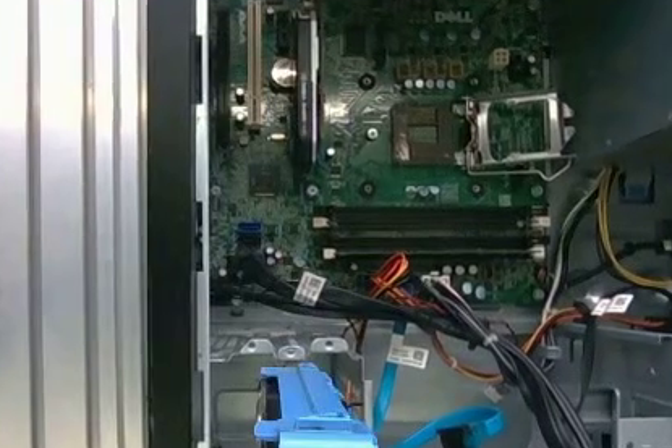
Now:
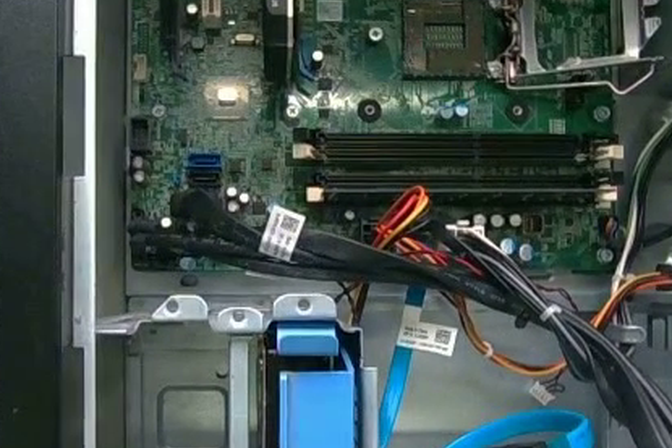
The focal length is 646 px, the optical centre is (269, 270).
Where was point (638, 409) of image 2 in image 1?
[543, 407]
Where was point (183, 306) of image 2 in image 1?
[259, 346]
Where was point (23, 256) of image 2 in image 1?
[171, 319]
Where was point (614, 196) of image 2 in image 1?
[542, 254]
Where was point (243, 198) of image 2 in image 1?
[277, 254]
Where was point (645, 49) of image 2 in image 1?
[564, 148]
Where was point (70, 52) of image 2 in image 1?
[194, 199]
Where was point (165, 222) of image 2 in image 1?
[222, 272]
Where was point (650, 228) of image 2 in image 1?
[572, 273]
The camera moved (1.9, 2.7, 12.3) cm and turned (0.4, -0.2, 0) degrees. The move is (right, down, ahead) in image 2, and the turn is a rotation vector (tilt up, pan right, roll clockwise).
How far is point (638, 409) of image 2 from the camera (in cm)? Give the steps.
Same point in image 1: (543, 407)
Lens distortion: small
Corrected for the turn = (543, 407) rotated by (-0.4, 0.2, 0) degrees = (546, 412)
Parallax in x = 546 - 638 = -92 px
Pixels from centre = 546 - 269 = 277 px
Depth = (focal length × move right - pixels from centre × move ahead) / parallax = (646 × 1.9 - 277 × 12.3) / (-92) = (1227.4 - 3407.1) / (-92) = -2179.7 / (-92) = 23.7 cm
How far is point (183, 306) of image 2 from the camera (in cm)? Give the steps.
Same point in image 1: (259, 346)
Lens distortion: small
Corrected for the turn = (259, 346) rotated by (-0.4, 0.2, 0) degrees = (261, 351)
Parallax in x = 261 - 183 = 78 px
Pixels from centre = 261 - 269 = -8 px
Depth = (focal length × move right - pixels from centre × move ahead) / parallax = (646 × 1.9 - (-8) × 12.3) / 78 = (1227.4 - (-98.4)) / 78 = 1325.8 / 78 = 17.0 cm
